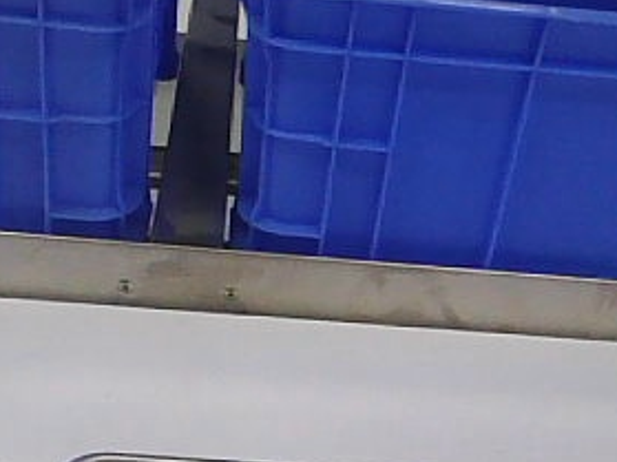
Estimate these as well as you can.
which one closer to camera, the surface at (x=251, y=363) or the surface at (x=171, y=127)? The surface at (x=251, y=363), by the look of it.
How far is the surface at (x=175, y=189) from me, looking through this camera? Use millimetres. Its depth is about 637 millimetres.
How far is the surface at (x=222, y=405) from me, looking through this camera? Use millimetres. 499 millimetres from the camera.
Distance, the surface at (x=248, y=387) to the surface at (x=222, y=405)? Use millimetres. Straight line: 21 millimetres.
